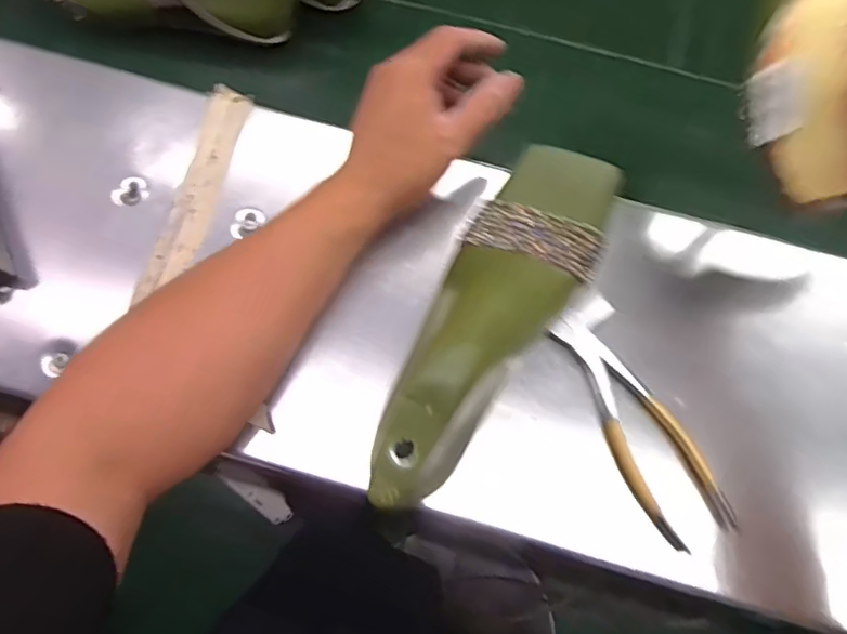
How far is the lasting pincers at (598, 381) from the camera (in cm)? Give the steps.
Endpoints: (585, 291), (729, 529)
Physical size ≈ 18.2 cm
Size in pixels = √((729 - 585)² + (529 - 291)²) = 278 px
Focal length ≈ 620 px
Distance from the camera = focal length × physical size / size in pixels = 620 × 18.2 / 278 = 40.6 cm
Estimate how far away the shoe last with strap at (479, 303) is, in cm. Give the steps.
Endpoints: (606, 162), (368, 499)
Physical size ≈ 25.3 cm
Size in pixels = √((606 - 368)² + (499 - 162)²) = 413 px
Distance from the camera = focal length × physical size / size in pixels = 620 × 25.3 / 413 = 38.0 cm
